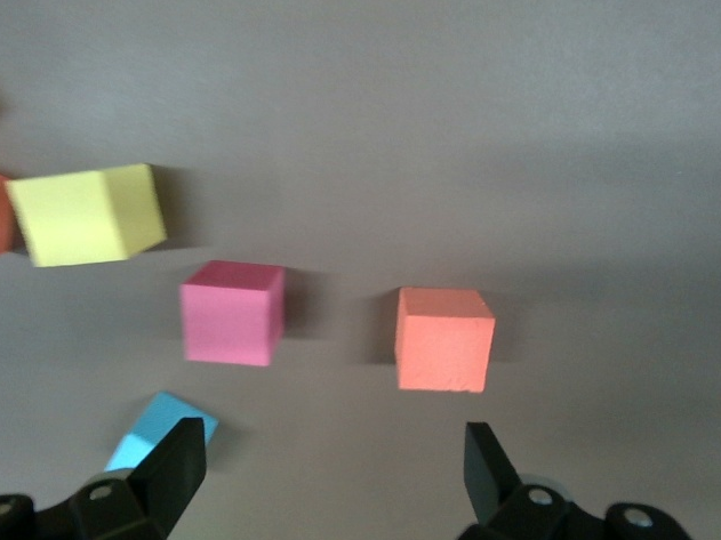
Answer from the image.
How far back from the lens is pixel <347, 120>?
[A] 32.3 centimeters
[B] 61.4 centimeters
A
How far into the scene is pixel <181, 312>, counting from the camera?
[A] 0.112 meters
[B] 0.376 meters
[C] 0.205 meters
B
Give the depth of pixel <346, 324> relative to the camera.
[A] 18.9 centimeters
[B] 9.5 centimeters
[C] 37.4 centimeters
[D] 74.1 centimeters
C
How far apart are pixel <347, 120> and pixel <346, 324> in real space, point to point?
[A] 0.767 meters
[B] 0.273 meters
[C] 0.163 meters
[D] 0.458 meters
C
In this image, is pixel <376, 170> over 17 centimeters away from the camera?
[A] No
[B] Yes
B
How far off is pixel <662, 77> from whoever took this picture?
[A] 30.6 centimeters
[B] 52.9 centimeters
A
